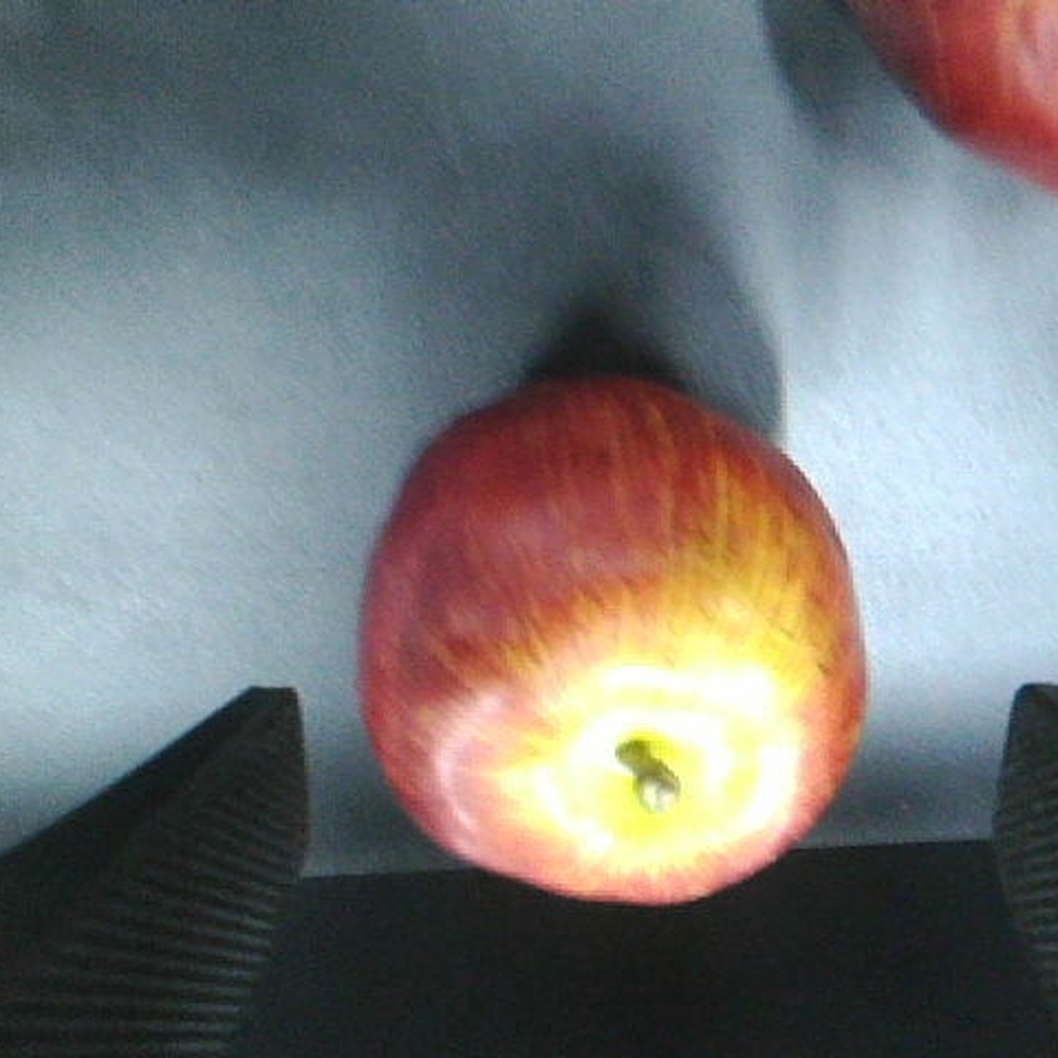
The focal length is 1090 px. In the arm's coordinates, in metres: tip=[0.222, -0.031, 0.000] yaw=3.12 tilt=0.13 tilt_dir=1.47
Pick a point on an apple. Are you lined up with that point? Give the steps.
Apple: pixel (591, 616)
Spot straight below the gripper: (654, 672)
Gap right in the picture ≈ -0.008 m
Gap up in the picture ≈ 0.005 m
Picture right, in the arm's axes = (cos(yaw), sin(yaw)) = (cos(3.12), sin(3.12)) = (-1.000, 0.022)
Picture up, in the arm's axes = (-sin(yaw), cos(yaw)) = (-0.022, -1.000)
Move = gap right × picture right + gap up × picture up = -0.008 × (-1.000, 0.022) + 0.005 × (-0.022, -1.000) = (0.008, -0.005) m
Goal = tip + move = (0.222, -0.031) + (0.008, -0.005) = (0.230, -0.036) m
Distance to move = √(0.008² + (-0.005)²) = 0.009 m
Lined up (within 0.02 m)? 0.009 < 0.02, so yes
